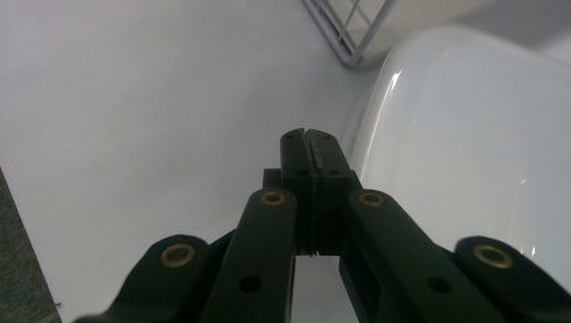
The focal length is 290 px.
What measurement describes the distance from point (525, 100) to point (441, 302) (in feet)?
0.380

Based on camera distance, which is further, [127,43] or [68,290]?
[127,43]

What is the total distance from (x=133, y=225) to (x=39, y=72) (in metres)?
0.101

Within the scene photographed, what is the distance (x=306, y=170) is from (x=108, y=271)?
0.122m

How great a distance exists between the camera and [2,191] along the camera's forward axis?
0.152 meters

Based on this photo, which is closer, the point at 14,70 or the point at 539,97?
the point at 539,97

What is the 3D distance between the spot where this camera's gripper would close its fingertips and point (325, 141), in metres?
0.010

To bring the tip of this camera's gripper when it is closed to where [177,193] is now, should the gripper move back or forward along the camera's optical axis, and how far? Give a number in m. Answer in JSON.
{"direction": "forward", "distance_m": 0.048}

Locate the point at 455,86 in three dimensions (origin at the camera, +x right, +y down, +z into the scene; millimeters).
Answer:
(70, -31, 119)

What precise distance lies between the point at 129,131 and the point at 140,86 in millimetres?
26

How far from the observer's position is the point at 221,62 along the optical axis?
172 millimetres

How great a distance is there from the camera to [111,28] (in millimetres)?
168

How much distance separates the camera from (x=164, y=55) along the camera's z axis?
0.553ft

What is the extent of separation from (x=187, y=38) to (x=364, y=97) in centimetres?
11.2

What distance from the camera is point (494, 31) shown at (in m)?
0.197

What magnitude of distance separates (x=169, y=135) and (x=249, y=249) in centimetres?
11.8

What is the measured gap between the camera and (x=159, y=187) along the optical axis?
15.5cm

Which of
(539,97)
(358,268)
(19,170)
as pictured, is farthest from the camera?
(19,170)

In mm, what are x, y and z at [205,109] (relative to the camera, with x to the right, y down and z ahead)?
(-45, -30, 166)

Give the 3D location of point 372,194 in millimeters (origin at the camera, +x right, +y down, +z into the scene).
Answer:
(24, 9, 81)

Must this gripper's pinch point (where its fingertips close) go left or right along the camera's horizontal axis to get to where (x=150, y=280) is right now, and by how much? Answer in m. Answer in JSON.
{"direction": "left", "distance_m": 0.031}

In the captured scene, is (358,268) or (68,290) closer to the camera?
(358,268)

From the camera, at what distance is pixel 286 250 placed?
6.1 cm

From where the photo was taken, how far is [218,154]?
16.1 cm

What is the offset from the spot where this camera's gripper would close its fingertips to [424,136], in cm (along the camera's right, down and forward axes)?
(5.2, -0.6, 1.1)

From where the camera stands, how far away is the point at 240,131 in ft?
0.542

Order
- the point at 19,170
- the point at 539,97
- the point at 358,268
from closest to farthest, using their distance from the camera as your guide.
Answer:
the point at 358,268
the point at 539,97
the point at 19,170
